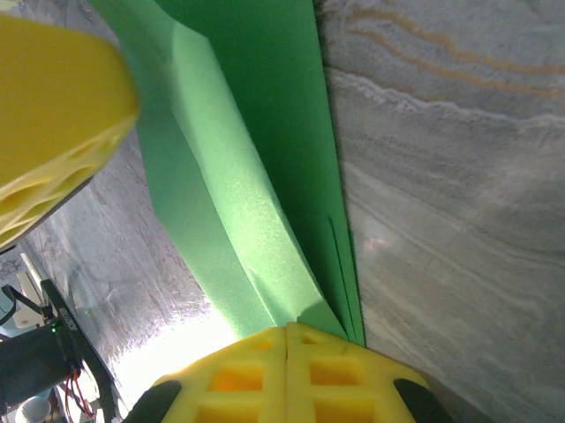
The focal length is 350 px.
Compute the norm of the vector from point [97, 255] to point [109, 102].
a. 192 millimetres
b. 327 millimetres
a. 192 millimetres
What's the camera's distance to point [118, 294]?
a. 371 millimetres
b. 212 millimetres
b. 212 millimetres
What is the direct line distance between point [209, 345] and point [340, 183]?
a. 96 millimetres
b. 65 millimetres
a. 96 millimetres
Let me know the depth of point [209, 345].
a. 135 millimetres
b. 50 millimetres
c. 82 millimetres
a. 135 millimetres
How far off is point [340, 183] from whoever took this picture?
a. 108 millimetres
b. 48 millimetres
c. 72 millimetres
c. 72 millimetres
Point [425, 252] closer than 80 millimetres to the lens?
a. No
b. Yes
b. Yes
